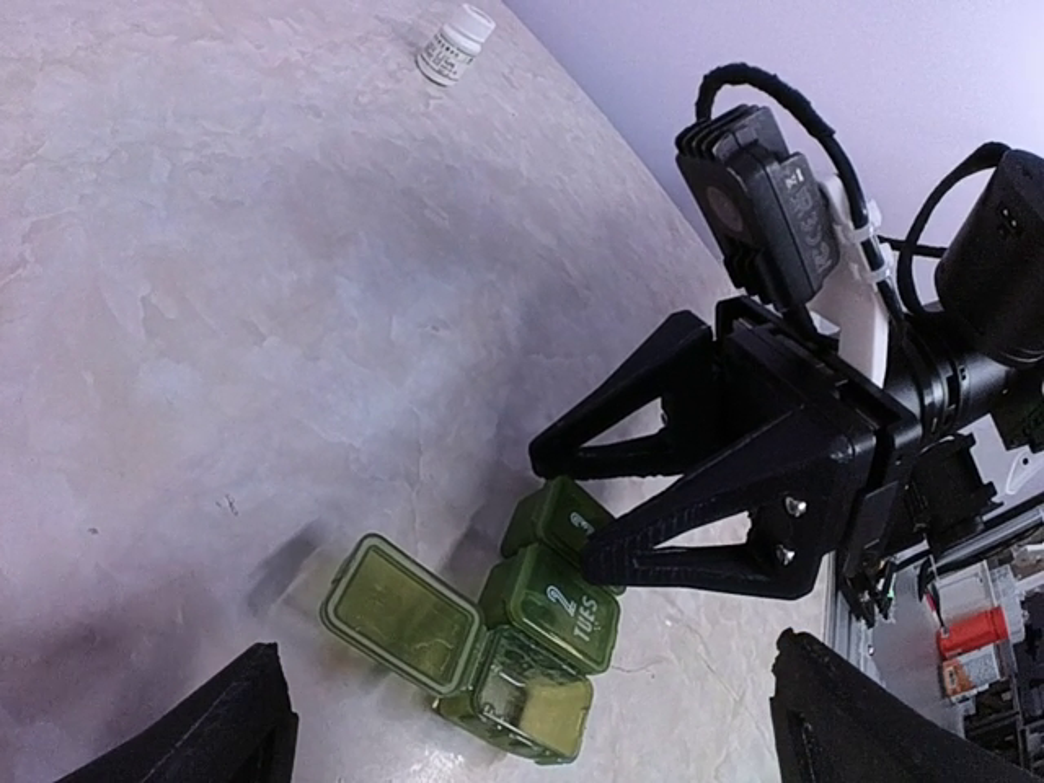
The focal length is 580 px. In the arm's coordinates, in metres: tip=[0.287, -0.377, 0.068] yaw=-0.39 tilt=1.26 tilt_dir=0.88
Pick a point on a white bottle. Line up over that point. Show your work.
White bottle: pixel (454, 48)
Going straight down, the gripper lands at: (370, 705)
Gap right in the image ≈ -0.028 m, ignoring height (the point only appears right of the landing spot because of the viewpoint)
Gap up in the image ≈ 0.336 m
Image right, in the arm's axes = (cos(yaw), sin(yaw)) = (cos(-0.39), sin(-0.39)) = (0.925, -0.380)
Image up, in the arm's axes = (-sin(yaw), cos(yaw)) = (0.380, 0.925)
Move = gap right × image right + gap up × image up = -0.028 × (0.925, -0.380) + 0.336 × (0.380, 0.925) = (0.102, 0.321) m
Target = tip + move = (0.287, -0.377) + (0.102, 0.321) = (0.389, -0.056) m
Length of the move = √(0.102² + 0.321²) = 0.337 m
Lined up to begin with (within 0.02 m)? 0.337 ≥ 0.02, so no
